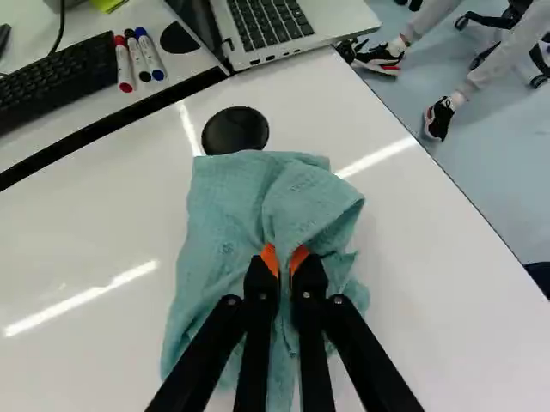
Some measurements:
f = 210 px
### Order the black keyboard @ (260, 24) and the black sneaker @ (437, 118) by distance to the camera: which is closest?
black keyboard

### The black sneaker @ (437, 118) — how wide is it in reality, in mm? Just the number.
136

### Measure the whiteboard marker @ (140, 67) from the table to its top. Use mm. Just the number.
18

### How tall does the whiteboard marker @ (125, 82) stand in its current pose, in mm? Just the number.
18

